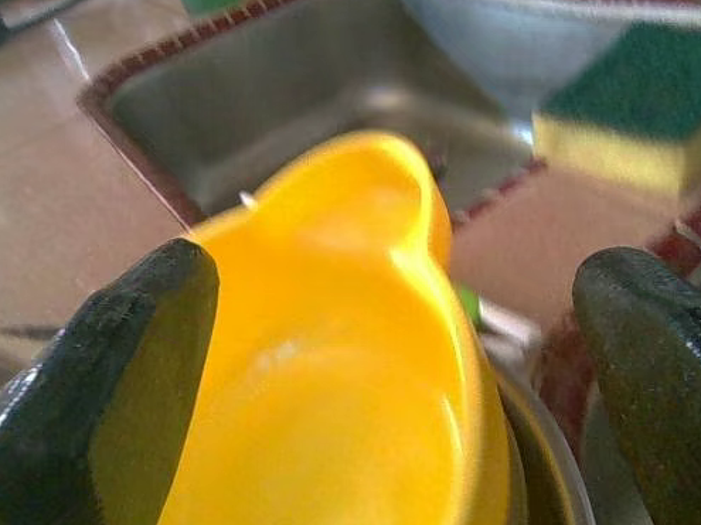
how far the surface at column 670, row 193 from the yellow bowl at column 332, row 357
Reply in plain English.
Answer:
Approximately 5.8 in.
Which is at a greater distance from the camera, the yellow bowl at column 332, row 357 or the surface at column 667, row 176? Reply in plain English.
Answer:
The surface at column 667, row 176 is the farther one.
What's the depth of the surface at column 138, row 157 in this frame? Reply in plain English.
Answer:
I'd say 14.5 in.
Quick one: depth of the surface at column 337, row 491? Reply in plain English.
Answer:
Estimated at 5.7 in.
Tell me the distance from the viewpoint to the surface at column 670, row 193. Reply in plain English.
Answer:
The camera is 8.4 in from the surface at column 670, row 193.
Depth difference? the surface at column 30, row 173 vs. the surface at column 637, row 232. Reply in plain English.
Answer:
6.7 in, approximately.
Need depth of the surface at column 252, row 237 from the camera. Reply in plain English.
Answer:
5.8 in from the camera.
